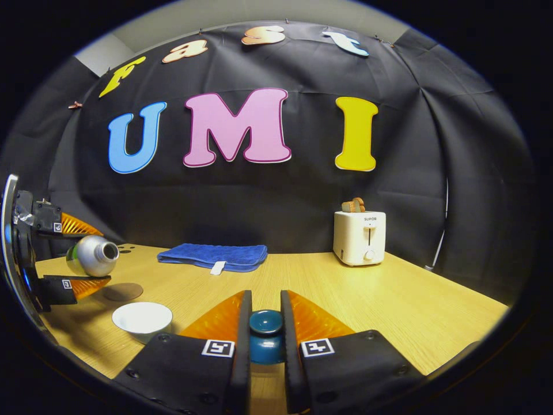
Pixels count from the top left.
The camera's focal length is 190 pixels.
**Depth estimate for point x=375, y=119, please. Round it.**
54 centimeters

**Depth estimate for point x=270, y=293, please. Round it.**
35 centimeters

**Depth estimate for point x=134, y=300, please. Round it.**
23 centimeters

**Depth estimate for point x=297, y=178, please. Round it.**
62 centimeters

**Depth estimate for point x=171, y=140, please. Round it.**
56 centimeters

